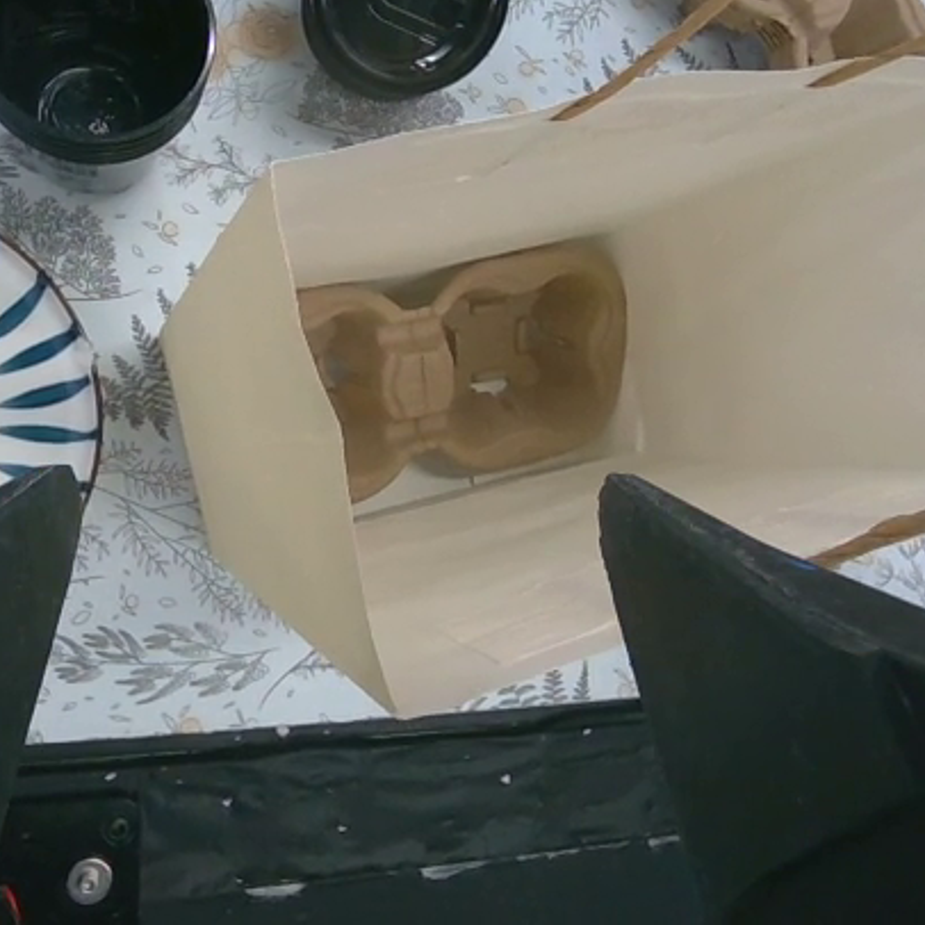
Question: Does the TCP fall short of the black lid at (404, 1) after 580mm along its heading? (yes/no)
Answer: No.

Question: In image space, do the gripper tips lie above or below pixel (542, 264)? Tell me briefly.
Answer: In the picture, the gripper tips are below pixel (542, 264).

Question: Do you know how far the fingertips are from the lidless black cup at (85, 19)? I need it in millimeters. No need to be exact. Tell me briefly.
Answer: 296mm in a straight line.

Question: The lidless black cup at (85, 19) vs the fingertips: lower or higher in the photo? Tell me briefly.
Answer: The lidless black cup at (85, 19) is higher in the photo.

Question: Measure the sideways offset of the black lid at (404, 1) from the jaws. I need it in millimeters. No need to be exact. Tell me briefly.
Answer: 27mm to the right, more or less.

